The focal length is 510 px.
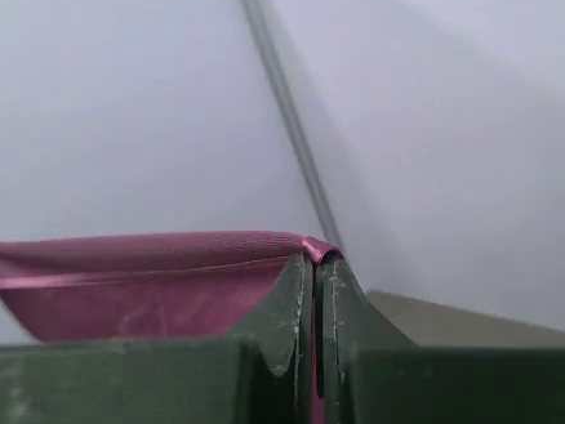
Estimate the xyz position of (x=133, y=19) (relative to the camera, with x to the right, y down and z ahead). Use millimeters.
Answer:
(-265, -345, 930)

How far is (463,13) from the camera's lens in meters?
0.728

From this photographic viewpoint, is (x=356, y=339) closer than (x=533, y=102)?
Yes

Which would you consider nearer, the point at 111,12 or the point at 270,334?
the point at 270,334

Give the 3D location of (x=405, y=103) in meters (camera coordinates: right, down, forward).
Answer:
(0.221, -0.195, 0.889)

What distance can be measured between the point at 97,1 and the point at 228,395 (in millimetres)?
985

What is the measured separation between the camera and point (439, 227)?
96.3 centimetres

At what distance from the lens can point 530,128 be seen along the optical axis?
2.401 ft

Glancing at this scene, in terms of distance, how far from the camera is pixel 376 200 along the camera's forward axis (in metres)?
1.061

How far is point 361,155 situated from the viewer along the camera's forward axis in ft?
3.385

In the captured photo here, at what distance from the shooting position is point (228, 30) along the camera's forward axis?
1.041 meters

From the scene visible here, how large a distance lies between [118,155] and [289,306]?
2.898 feet

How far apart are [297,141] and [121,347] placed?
1.120 meters

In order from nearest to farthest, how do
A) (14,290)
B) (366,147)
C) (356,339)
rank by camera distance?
(356,339) < (14,290) < (366,147)

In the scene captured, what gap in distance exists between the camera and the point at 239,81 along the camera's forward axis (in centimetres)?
106.3

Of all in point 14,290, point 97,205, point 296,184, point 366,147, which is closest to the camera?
point 14,290

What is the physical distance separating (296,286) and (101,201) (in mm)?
860

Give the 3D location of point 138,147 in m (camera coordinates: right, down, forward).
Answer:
(-0.260, -0.118, 0.948)

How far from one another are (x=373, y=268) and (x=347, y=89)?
0.434 meters

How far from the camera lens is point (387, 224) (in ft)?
3.523

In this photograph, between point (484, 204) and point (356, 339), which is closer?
point (356, 339)

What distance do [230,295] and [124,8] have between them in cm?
83.4

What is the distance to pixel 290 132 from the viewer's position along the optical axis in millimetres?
1138
